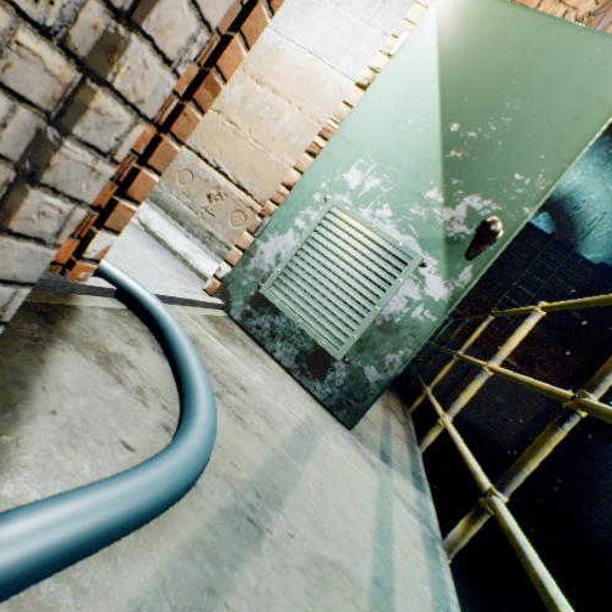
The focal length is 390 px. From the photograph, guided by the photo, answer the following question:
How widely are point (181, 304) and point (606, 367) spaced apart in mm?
1673

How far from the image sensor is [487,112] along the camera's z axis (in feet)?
6.19

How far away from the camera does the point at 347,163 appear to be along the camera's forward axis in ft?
6.87

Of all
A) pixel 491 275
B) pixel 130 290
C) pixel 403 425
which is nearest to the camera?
pixel 130 290

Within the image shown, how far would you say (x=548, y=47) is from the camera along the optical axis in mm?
1844

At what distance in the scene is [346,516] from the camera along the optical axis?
3.75ft

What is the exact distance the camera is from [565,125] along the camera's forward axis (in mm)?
1762

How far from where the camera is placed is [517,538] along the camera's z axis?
112 centimetres

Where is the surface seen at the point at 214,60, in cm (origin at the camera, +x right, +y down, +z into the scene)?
(-25, -67, 106)

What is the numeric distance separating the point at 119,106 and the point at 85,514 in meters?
0.62

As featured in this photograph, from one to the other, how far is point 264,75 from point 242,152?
1.76ft

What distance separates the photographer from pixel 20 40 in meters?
0.52

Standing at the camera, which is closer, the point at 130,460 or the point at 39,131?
the point at 39,131

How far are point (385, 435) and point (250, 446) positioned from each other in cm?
141

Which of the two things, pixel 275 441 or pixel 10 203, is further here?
pixel 275 441

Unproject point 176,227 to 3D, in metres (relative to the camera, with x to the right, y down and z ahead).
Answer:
(-0.90, -0.54, 2.68)

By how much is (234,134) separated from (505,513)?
8.41 feet

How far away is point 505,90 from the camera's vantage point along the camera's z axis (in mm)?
1877

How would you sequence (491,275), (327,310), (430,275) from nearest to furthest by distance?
(430,275) → (327,310) → (491,275)

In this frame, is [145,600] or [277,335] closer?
[145,600]

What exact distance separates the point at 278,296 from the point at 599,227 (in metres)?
16.3

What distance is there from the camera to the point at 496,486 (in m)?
1.42

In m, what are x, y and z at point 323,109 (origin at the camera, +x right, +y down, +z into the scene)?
(0.11, -1.27, 2.53)
